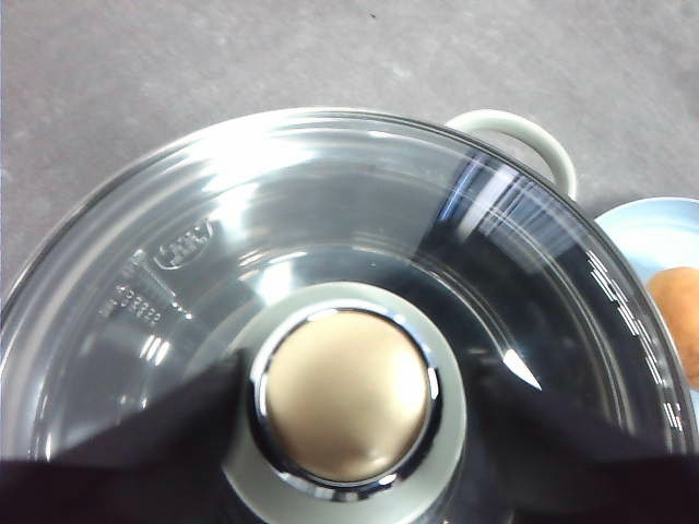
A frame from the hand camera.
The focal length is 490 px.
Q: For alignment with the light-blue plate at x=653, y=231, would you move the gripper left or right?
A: right
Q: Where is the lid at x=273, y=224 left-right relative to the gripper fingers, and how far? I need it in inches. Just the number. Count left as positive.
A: 1.5
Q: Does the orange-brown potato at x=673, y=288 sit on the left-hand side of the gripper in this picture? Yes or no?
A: no
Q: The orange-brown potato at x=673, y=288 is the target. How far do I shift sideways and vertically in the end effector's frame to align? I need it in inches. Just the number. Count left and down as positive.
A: [-7.2, 1.7]
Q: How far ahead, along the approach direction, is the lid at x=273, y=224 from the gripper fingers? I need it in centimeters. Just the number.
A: 10.1
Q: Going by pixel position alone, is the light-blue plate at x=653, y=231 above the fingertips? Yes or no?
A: yes
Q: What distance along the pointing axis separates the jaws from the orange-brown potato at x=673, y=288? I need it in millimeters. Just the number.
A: 150
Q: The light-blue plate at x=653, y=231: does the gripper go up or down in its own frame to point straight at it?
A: down
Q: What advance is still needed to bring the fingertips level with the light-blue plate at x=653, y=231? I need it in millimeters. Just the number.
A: 218
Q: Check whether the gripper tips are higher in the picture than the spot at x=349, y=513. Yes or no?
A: yes
